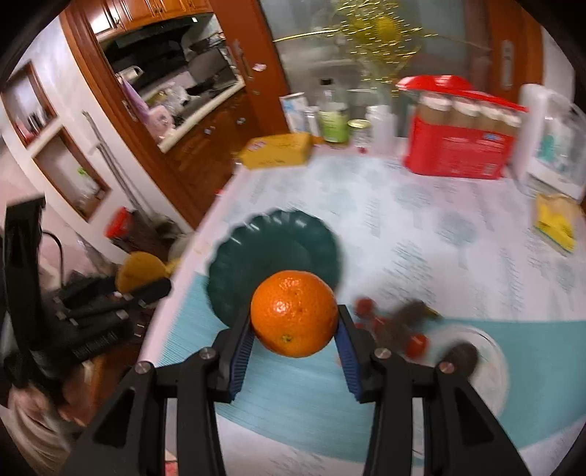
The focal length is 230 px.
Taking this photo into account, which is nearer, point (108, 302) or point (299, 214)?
point (108, 302)

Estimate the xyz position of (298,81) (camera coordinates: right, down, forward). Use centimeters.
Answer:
(1.3, -48.5, 50.1)

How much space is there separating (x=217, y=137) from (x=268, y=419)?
1660 millimetres

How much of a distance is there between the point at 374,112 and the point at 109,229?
1.36 m

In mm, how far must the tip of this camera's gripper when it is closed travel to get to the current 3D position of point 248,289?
255

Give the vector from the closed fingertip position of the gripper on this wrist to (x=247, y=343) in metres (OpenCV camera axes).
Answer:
(-0.022, 0.003, -0.039)

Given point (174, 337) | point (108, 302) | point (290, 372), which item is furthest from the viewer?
point (174, 337)

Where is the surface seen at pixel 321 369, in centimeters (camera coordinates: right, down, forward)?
(3.8, 16.2, 27.7)

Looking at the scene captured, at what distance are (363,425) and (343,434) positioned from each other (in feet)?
0.09

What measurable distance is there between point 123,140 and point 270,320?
1.21 metres

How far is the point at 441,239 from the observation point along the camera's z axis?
0.33m

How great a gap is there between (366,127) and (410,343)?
0.50 m

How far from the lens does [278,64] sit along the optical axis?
45.5 cm

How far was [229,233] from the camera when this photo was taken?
42.9cm

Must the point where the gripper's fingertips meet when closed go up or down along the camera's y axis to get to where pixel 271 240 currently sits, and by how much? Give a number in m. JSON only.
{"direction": "up", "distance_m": 0.059}

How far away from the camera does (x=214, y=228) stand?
19.28 inches

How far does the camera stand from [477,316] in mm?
247

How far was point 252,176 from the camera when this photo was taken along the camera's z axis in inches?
22.37

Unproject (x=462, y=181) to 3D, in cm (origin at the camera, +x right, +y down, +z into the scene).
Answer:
(38.8, -16.2, 39.0)

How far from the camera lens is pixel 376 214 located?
39.9 cm

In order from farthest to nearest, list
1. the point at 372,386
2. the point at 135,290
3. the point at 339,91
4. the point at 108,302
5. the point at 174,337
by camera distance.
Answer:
the point at 339,91
the point at 174,337
the point at 135,290
the point at 108,302
the point at 372,386

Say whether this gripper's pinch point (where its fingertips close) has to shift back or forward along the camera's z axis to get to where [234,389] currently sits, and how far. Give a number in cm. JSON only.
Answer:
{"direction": "back", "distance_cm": 6.4}

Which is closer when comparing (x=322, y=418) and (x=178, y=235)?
(x=322, y=418)

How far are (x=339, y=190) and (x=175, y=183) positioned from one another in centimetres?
100.4

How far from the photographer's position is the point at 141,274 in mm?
155

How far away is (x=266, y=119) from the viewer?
2.099ft

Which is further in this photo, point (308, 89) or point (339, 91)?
point (308, 89)
